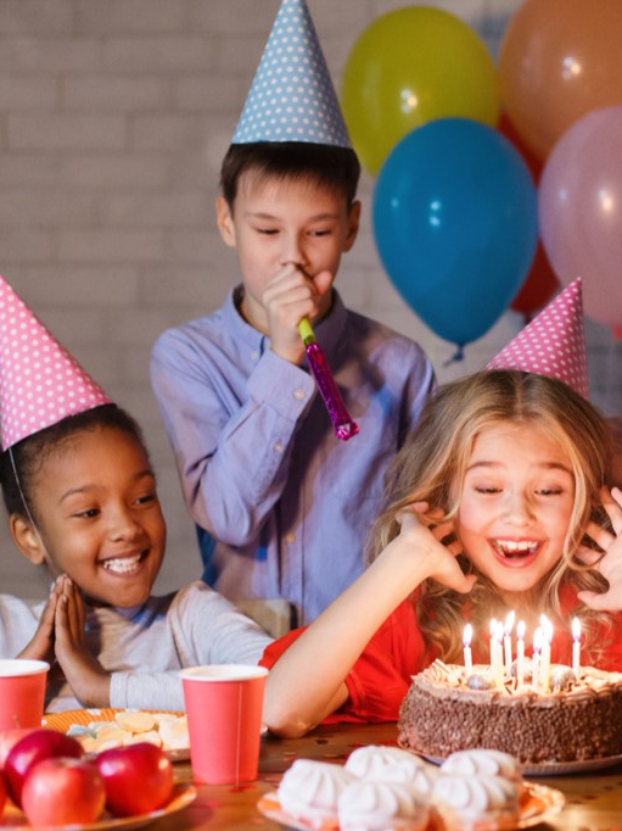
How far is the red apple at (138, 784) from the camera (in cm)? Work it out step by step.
Edge pixels: (96, 766), (172, 766)
Physical size ≈ 7.0 cm
Size in the image = 172 - 96 = 76 px
Focal length ≈ 1460 px
Depth = focal length * physical size / size in the image = 1460 * 7.0 / 76 = 134.5 cm
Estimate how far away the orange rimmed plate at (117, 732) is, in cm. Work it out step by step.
Edge pixels: (43, 725), (188, 737)
Physical size ≈ 17.7 cm
Size in the image = sqrt((188 - 43)^2 + (737 - 725)^2) = 145 px
Depth = focal length * physical size / size in the image = 1460 * 17.7 / 145 = 178.2 cm
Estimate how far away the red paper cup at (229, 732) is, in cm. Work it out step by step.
Edge pixels: (224, 664), (224, 786)
Physical size ≈ 12.7 cm
Size in the image = 786 - 664 = 122 px
Depth = focal length * physical size / size in the image = 1460 * 12.7 / 122 = 152.0 cm
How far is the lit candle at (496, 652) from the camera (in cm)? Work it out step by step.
Edge pixels: (496, 620), (497, 676)
Physical size ≈ 6.5 cm
Size in the image = sqrt((497 - 496)^2 + (676 - 620)^2) = 56 px
Depth = focal length * physical size / size in the image = 1460 * 6.5 / 56 = 169.5 cm
